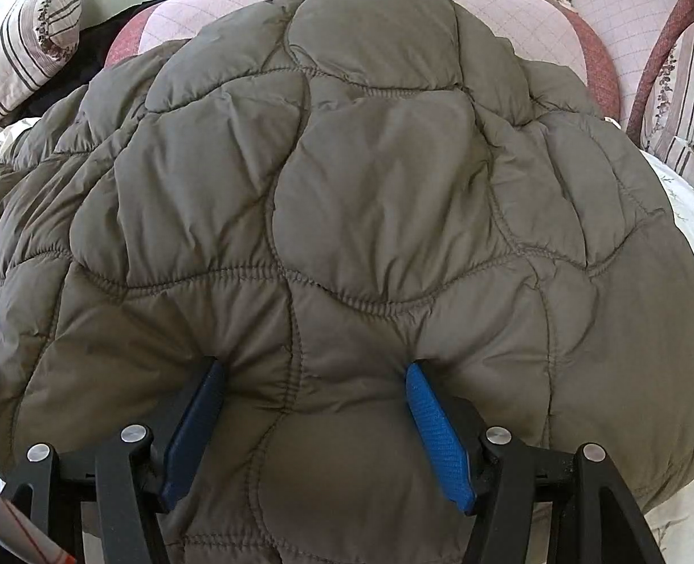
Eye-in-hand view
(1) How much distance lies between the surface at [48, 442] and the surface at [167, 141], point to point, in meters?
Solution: 0.128 m
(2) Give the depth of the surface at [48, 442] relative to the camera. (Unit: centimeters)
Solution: 7.5 cm
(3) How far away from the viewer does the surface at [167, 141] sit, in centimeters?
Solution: 12.6 cm
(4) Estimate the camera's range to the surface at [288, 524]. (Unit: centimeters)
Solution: 9.1 cm
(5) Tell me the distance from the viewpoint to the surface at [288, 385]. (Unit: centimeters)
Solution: 11.3 cm
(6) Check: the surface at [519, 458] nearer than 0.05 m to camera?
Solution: nope
